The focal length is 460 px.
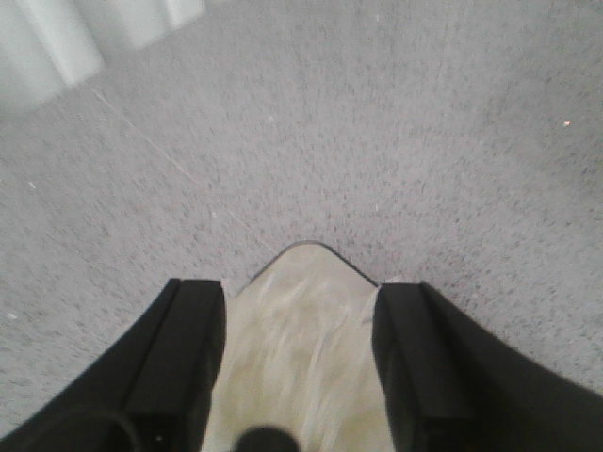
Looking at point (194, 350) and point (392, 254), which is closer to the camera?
point (194, 350)

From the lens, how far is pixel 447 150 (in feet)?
1.224

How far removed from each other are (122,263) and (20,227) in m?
0.099

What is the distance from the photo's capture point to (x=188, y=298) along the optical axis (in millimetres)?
103

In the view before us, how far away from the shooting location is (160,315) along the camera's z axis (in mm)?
96

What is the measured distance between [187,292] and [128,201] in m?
0.288

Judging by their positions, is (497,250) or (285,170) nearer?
(497,250)

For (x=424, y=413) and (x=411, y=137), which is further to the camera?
(x=411, y=137)

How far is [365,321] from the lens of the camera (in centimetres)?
25.0

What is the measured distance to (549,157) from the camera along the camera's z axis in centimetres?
35.9

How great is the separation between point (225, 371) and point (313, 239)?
0.118m

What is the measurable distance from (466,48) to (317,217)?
247 millimetres

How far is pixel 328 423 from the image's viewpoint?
0.726 ft

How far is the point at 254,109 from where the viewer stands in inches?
16.81

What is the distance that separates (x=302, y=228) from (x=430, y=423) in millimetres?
263

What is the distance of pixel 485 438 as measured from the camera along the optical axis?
0.074m

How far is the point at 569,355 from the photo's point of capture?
266mm

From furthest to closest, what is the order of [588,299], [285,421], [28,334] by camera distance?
[28,334] → [588,299] → [285,421]

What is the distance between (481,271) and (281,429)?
6.47 inches

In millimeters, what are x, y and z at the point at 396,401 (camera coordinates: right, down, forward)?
(18, 39, 91)

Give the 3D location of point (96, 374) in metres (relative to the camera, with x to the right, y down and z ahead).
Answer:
(-0.034, 0.028, 0.078)

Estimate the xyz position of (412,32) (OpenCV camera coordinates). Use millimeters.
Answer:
(113, -178, 478)

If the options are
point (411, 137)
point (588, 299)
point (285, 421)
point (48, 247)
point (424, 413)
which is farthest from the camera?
point (411, 137)
